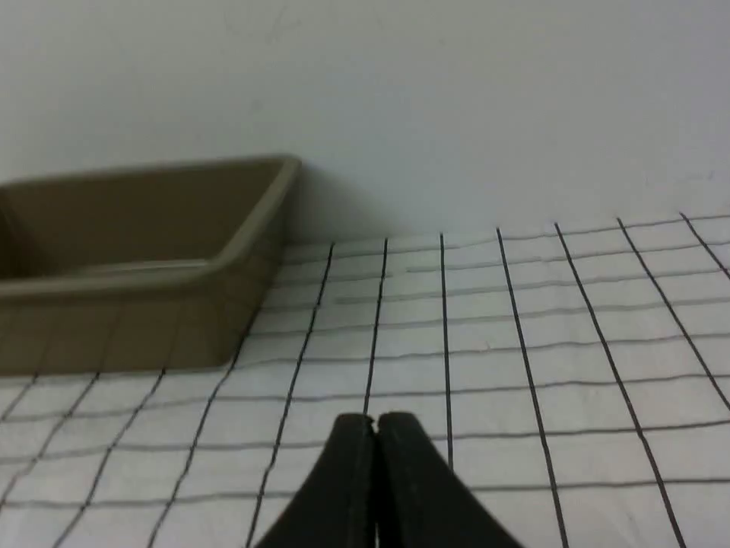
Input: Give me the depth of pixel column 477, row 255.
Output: Somewhere near 59 centimeters.
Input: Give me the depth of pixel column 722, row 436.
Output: Somewhere near 36 centimeters.
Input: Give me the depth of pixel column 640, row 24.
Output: Somewhere near 54 centimeters.
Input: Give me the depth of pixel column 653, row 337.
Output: Somewhere near 45 centimeters.
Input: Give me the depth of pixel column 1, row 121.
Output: Somewhere near 61 centimeters.
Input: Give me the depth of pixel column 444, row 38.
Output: Somewhere near 55 centimeters.
